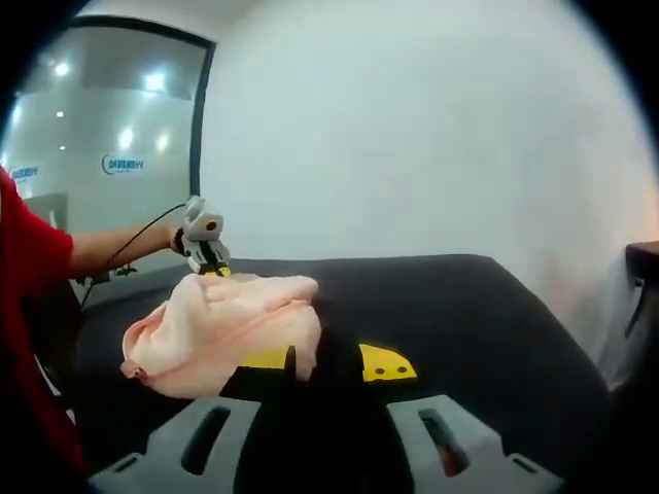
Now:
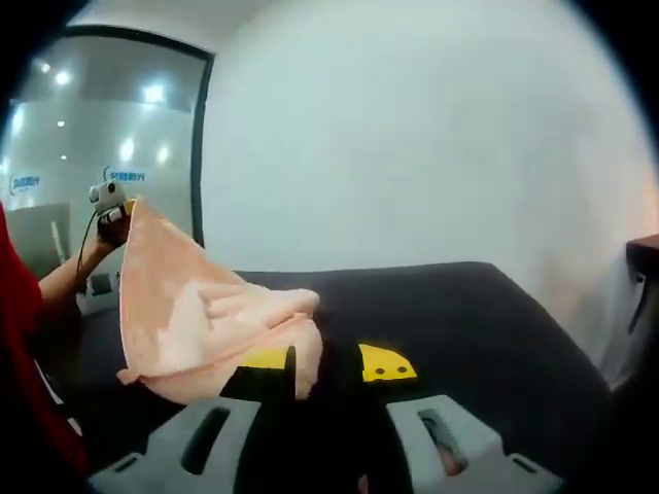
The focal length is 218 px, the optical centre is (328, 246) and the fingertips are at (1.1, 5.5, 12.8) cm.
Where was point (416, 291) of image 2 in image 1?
[415, 282]
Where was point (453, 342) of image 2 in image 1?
[452, 335]
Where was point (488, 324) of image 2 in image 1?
[488, 318]
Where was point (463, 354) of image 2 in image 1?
[462, 348]
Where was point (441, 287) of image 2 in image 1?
[440, 279]
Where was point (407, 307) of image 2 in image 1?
[405, 297]
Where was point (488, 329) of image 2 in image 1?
[488, 323]
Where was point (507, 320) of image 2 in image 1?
[507, 315]
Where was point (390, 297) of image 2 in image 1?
[388, 287]
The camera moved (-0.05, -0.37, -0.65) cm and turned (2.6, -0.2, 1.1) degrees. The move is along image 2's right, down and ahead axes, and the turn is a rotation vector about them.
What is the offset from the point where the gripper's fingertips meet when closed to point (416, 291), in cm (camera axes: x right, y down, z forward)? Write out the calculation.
Same point in image 1: (415, 282)
Lens distortion: small
Without the rotation = (415, 282) rotated by (-2.6, 0.2, -1.1) degrees = (417, 291)
Parallax in x = 417 - 416 = 1 px, too small to triangulate
Depth ≈ 33.1 cm
Right of the camera ≈ 14.5 cm
Down from the camera ≈ 7.5 cm
Offset = (right, down, depth) - fingertips = (14.5, 7.5, 33.1) - (1.1, 5.5, 12.8) = (13.4, 2.0, 20.3) cm
Would closing now pinch that exact spot? no
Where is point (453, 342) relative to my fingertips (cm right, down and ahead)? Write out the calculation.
Same point in image 1: (452, 335)
Lens distortion: too large to triangulate
Depth ≈ 16.1 cm
Right of the camera ≈ 11.5 cm
Down from the camera ≈ 8.8 cm
Offset = (right, down, depth) - fingertips = (11.5, 8.8, 16.1) - (1.1, 5.5, 12.8) = (10.4, 3.3, 3.3) cm
Would closing now pinch that exact spot? no
